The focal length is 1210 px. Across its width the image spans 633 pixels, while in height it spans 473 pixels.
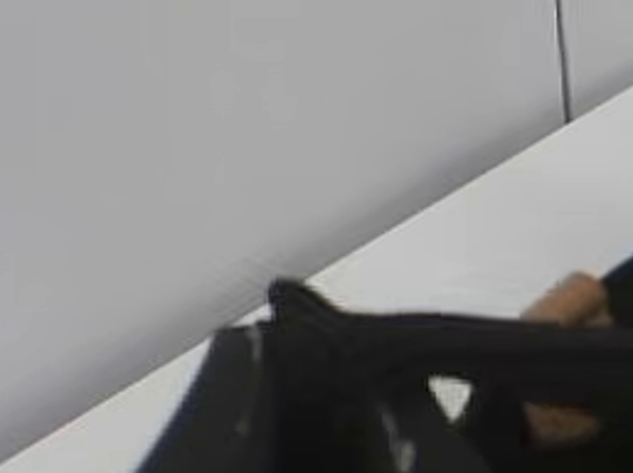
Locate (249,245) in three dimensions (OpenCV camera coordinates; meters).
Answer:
(-0.031, 0.004, 0.559)

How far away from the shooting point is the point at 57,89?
46.7 centimetres

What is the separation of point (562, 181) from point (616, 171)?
2.6cm

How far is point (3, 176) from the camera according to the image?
0.470 meters

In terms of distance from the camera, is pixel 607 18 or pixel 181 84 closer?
pixel 181 84

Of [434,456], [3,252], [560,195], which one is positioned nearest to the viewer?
[434,456]

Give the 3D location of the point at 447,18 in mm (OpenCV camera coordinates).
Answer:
(62, -104, 572)

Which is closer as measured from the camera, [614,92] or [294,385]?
[294,385]

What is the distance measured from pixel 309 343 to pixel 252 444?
0.66 inches

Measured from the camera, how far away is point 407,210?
0.611 meters

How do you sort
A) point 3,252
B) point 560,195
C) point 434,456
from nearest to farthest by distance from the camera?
1. point 434,456
2. point 3,252
3. point 560,195

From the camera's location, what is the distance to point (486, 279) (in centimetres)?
54.0

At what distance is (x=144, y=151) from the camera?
19.81 inches

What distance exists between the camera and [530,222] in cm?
56.8

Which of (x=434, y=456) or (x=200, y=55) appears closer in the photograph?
(x=434, y=456)

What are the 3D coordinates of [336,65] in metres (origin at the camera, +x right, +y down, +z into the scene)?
(0.009, -0.077, 0.544)

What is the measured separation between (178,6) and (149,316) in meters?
0.143

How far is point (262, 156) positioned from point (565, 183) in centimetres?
15.1

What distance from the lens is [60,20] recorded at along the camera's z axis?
0.454 metres

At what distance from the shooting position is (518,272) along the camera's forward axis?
54.1 cm

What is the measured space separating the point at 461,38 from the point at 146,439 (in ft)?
0.789

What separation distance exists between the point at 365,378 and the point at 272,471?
1.6 centimetres

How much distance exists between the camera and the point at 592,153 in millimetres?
601
